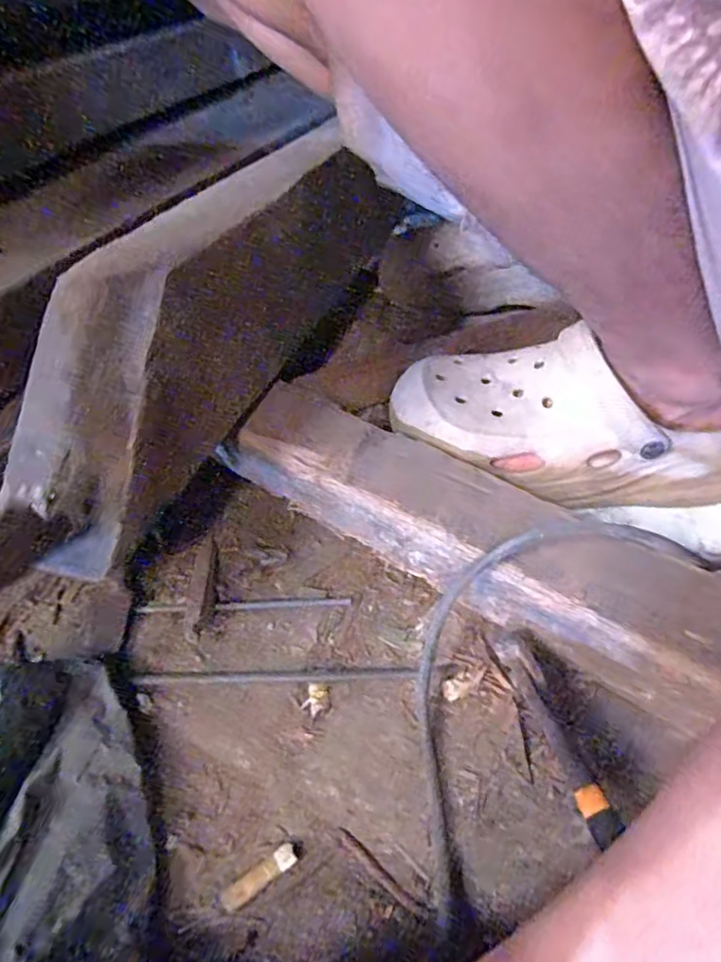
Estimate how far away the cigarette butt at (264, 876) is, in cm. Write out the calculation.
Edges: (222, 908), (297, 845)
Actual size ≈ 4.7 cm
Apparent size = sqrt((297 - 222)^2 + (908 - 845)^2) = 98 px
Focal length ≈ 590 px
Depth = focal length * actual size / apparent size = 590 * 4.7 / 98 = 28.3 cm
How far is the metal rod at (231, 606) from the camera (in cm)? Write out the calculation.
Edges: (136, 610), (352, 602)
Actual size ≈ 14.0 cm
Apparent size = sqrt((352 - 136)^2 + (610 - 602)^2) = 216 px
Depth = focal length * actual size / apparent size = 590 * 14.0 / 216 = 38.2 cm
